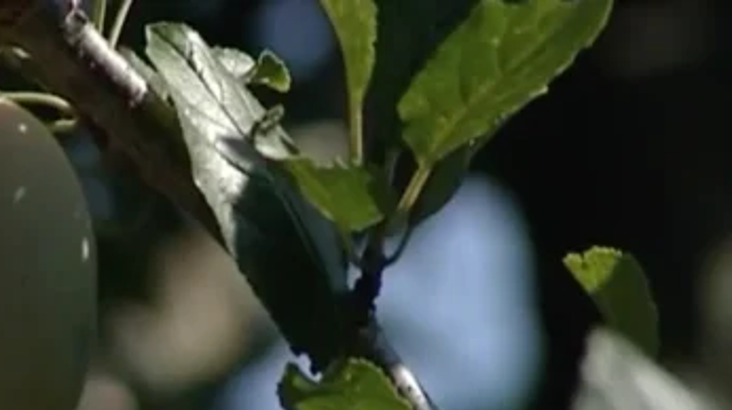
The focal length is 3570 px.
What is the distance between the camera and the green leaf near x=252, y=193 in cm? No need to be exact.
approx. 51 centimetres
